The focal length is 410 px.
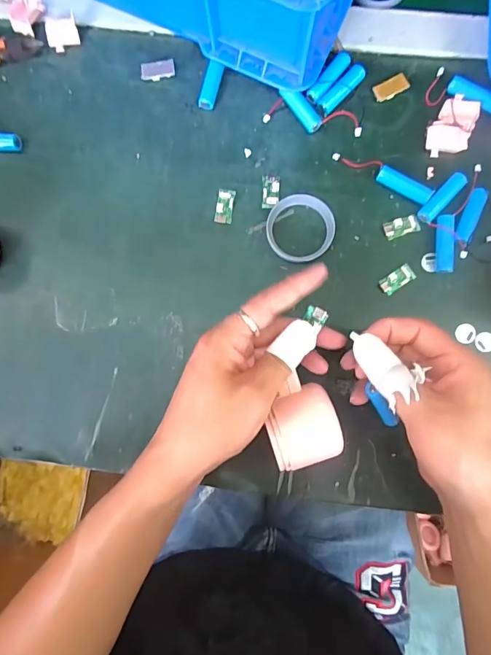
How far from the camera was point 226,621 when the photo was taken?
0.347 metres

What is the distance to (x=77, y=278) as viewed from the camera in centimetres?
36.6

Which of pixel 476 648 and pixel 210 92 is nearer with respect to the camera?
pixel 476 648

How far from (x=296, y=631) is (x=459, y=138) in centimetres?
43.6

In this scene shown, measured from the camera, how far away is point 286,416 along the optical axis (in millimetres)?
296

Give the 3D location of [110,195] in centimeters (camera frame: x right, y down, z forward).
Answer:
(-12.2, -11.9, 37.4)

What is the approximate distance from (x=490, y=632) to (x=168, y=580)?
0.271 m

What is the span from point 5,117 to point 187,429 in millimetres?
340

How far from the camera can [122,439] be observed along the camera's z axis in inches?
13.83

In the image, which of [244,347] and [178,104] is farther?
[178,104]

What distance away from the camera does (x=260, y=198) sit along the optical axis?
37.0 cm

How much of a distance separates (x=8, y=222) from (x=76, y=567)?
29.0cm

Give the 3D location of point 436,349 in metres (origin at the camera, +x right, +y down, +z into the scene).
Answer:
(0.127, 0.014, 0.274)

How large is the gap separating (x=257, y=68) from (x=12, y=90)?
227mm

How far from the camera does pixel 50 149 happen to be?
14.90 inches

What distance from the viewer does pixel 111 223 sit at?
1.211ft

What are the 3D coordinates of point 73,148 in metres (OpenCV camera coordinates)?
(-0.157, -0.163, 0.376)

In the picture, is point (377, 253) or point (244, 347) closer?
point (244, 347)

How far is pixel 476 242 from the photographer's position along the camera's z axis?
35.6cm

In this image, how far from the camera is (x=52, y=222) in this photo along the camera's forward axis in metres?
0.369

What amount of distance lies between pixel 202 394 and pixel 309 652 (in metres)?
0.237
